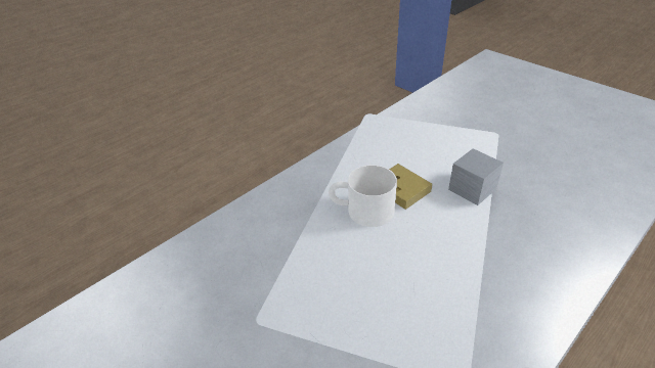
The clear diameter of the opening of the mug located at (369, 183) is 0.07 m.
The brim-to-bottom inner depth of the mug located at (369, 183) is 0.06 m.
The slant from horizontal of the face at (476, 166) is 0 deg.
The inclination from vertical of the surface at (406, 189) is 90 deg.
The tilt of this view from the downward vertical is 50 deg.
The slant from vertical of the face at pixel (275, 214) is 90 deg.
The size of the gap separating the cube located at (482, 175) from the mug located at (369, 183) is 0.10 m.
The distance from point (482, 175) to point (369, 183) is 0.18 m.
